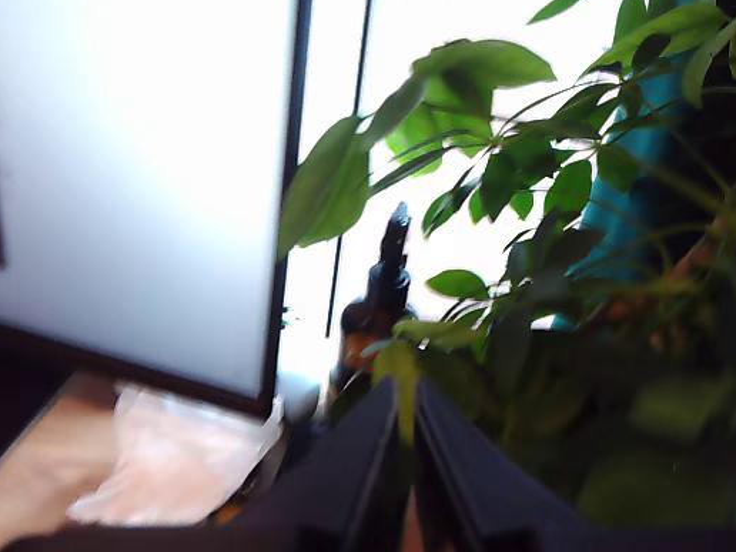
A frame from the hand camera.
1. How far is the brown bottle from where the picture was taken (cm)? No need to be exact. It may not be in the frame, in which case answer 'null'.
45
